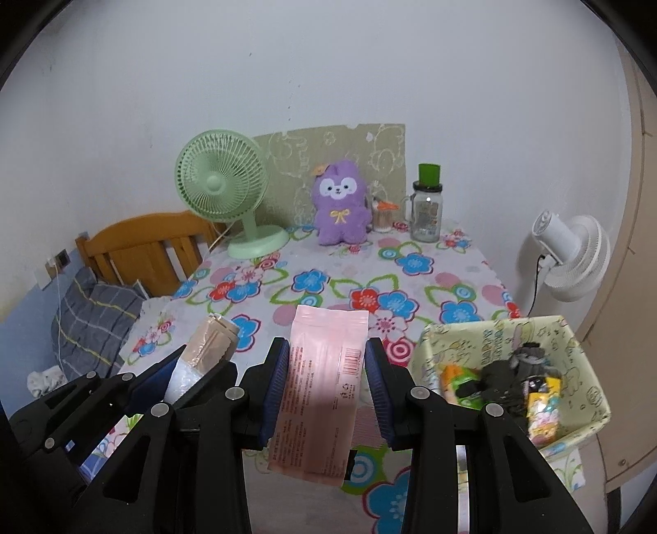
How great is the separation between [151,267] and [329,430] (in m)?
1.051

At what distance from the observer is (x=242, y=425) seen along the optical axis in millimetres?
66

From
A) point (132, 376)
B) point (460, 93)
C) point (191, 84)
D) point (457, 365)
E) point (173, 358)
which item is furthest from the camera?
point (191, 84)

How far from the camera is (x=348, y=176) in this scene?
59.6 cm

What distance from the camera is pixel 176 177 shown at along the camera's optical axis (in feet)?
1.521

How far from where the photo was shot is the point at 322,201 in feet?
1.957

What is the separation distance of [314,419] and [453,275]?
1.474ft

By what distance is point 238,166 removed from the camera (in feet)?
1.473

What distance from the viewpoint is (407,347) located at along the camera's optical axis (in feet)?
1.107

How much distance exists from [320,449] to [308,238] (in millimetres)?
602

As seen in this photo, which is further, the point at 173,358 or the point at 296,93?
the point at 296,93

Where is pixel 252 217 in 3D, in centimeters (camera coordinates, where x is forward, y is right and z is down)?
(62.3, -19.2, -16.7)

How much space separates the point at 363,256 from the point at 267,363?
47.9 cm

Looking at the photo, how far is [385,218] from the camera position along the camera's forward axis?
2.054 ft

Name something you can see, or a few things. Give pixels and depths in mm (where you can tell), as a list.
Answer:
- yellow patterned box [575,349]
- wooden headboard [143,246]: 803 mm
- green fan [221,180]: 458 mm
- flat pink packet [324,369]: 114 mm
- green cap [430,175]: 496 mm
- purple plush toy [340,203]: 579 mm

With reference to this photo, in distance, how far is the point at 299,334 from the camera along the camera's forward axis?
0.126 metres

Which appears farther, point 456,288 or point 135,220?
point 135,220

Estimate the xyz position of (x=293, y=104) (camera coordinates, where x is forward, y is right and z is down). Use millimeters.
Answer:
(547, -87, -467)
